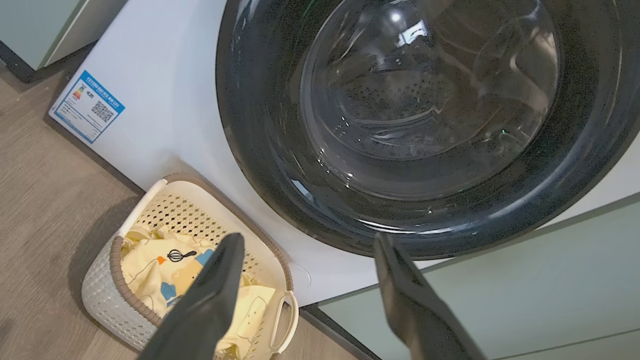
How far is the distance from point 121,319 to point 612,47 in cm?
63.7

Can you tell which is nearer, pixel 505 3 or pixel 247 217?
pixel 505 3

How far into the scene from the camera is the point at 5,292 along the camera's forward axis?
0.390 metres

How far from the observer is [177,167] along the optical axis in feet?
1.772

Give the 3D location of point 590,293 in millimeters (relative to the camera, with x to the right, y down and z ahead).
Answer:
(502, 210, 620)

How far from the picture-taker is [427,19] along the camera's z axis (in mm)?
386

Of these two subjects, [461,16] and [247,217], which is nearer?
[461,16]

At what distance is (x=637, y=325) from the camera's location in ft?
2.215

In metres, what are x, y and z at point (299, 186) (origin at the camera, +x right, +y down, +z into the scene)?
(-0.029, 0.011, 0.487)

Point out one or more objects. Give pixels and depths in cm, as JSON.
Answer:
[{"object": "door", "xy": [443, 90], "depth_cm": 43.5}]

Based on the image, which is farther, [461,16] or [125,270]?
[125,270]

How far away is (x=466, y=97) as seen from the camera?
434 millimetres

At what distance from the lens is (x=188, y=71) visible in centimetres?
43.4

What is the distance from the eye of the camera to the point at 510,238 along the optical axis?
0.485m

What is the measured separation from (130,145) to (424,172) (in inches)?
17.77

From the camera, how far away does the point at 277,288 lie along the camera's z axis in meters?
0.595

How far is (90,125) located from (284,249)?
1.246ft

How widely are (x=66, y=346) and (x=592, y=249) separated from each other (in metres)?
0.790
